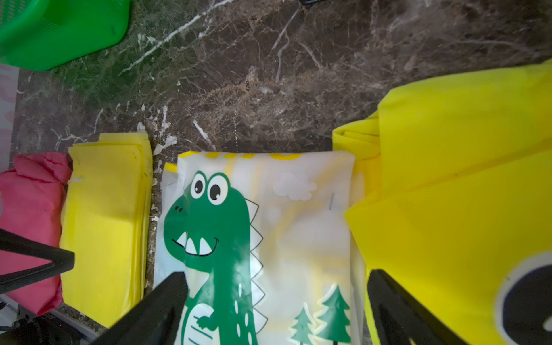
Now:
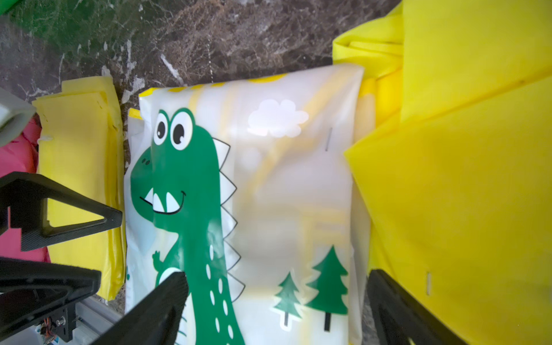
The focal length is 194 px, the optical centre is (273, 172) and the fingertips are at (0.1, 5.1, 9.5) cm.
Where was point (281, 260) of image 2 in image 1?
[297, 297]
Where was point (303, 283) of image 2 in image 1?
[315, 317]
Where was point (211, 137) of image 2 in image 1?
[243, 198]
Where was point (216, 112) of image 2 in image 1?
[247, 178]
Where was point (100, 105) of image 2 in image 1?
[135, 155]
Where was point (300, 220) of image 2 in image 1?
[311, 265]
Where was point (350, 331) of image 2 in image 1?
out of view
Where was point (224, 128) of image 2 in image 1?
[253, 191]
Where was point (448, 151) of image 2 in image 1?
[417, 217]
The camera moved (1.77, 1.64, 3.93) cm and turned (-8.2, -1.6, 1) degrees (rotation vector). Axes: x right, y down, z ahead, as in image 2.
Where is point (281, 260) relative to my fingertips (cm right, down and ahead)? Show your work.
In image 1: (297, 297)
Lens distortion: small
Without the rotation = (297, 297) rotated by (8.2, 1.6, -1) degrees = (302, 261)
Shift in x = 302 - 281 = 21 px
Pixels from centre = 302 - 273 = 29 px
Depth = (focal length * move right - pixels from centre * move ahead) / shift = (194 * 1.77 - 29 * 3.93) / 21 = (343.38 - 113.97) / 21 = 229.41 / 21 = 10.9 cm
Right of the camera: about 0.4 cm
Down from the camera: about 4.6 cm
From the fingertips = (right, down, depth) - fingertips = (0.4, 4.6, 10.9) - (0.1, 5.1, 9.5) = (0.3, -0.5, 1.4) cm
Between the fingers? maybe
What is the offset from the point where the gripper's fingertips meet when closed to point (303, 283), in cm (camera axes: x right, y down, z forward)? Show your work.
In image 1: (315, 317)
Lens distortion: small
Without the rotation = (315, 317) rotated by (8.2, 1.6, -1) degrees = (319, 278)
Shift in x = 319 - 303 = 16 px
Pixels from centre = 319 - 273 = 46 px
Depth = (focal length * move right - pixels from centre * move ahead) / shift = (194 * 1.77 - 46 * 3.93) / 16 = (343.38 - 180.78) / 16 = 162.6 / 16 = 10.2 cm
Right of the camera: about 1.6 cm
Down from the camera: about 5.5 cm
From the fingertips = (right, down, depth) - fingertips = (1.6, 5.5, 10.2) - (0.1, 5.1, 9.5) = (1.5, 0.4, 0.7) cm
Between the fingers? yes
